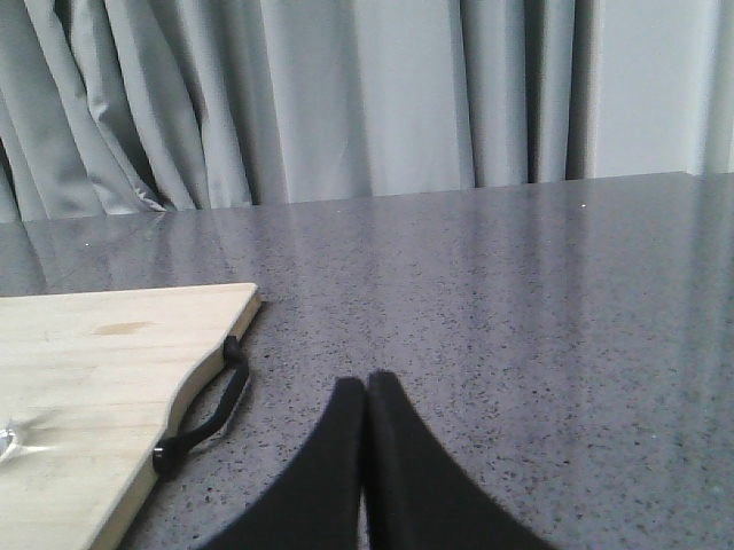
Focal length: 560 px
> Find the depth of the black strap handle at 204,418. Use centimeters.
29.8 cm.
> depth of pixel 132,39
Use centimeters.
66.1 cm.
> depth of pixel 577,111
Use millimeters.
704 mm.
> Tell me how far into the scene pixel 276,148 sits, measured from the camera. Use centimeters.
72.9 cm.
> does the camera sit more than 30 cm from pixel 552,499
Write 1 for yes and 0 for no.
0
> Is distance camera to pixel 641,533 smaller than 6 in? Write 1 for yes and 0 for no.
0
